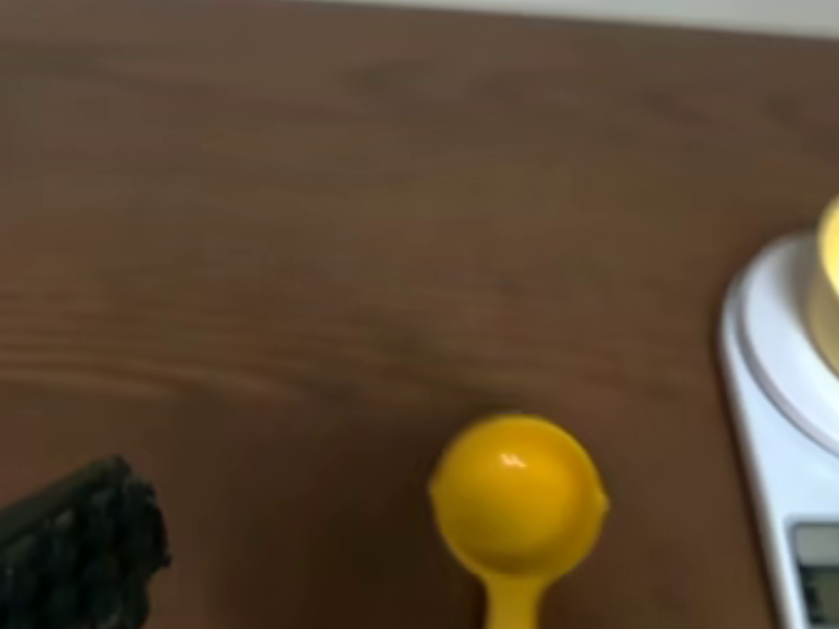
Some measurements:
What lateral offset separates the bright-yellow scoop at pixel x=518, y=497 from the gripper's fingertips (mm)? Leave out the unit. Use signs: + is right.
-4

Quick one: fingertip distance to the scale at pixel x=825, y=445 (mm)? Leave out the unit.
297

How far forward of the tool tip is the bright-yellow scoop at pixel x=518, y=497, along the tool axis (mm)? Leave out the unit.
179

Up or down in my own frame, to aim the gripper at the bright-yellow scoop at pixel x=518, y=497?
down

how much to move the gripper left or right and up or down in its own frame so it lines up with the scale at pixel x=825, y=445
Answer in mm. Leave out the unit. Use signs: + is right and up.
[130, -170]

